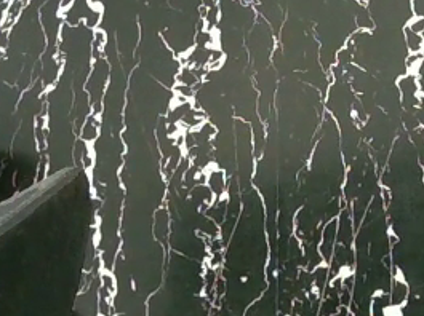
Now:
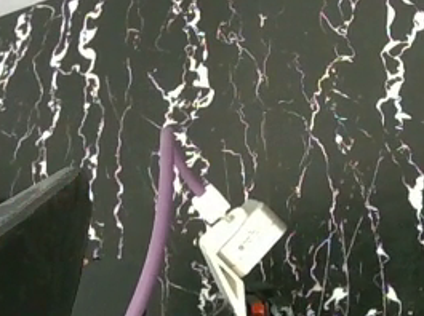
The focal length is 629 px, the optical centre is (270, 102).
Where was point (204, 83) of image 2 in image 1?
[216, 46]
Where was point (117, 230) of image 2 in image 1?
[120, 191]
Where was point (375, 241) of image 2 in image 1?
[385, 221]
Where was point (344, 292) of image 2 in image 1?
[351, 271]
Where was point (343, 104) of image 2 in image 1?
[360, 78]
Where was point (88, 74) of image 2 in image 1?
[96, 28]
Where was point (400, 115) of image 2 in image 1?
[419, 94]
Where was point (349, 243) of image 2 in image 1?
[359, 221]
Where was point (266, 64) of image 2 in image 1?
[282, 31]
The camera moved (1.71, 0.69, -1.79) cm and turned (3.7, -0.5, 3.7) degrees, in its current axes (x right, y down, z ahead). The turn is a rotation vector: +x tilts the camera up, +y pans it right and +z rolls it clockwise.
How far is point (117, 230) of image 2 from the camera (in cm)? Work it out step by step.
Same point in image 1: (120, 191)
Lens distortion: small
With the camera's turn undone = (120, 191) rotated by (-3.7, 0.5, -3.7) degrees = (131, 242)
Parallax in x = 131 - 117 = 14 px
Pixels from centre = 131 - 270 = -139 px
Depth = (focal length * move right - pixels from centre * move ahead) / parallax = (629 * 1.71 - (-139) * (-1.79)) / 14 = (1075.59 - 248.81) / 14 = 826.78 / 14 = 59.1 cm
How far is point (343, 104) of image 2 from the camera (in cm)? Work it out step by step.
Same point in image 1: (360, 78)
Lens distortion: small
With the camera's turn undone = (360, 78) rotated by (-3.7, 0.5, -3.7) degrees = (365, 113)
Parallax in x = 365 - 343 = 22 px
Pixels from centre = 365 - 270 = 95 px
Depth = (focal length * move right - pixels from centre * move ahead) / parallax = (629 * 1.71 - 95 * (-1.79)) / 22 = (1075.59 - (-170.05)) / 22 = 1245.64 / 22 = 56.6 cm
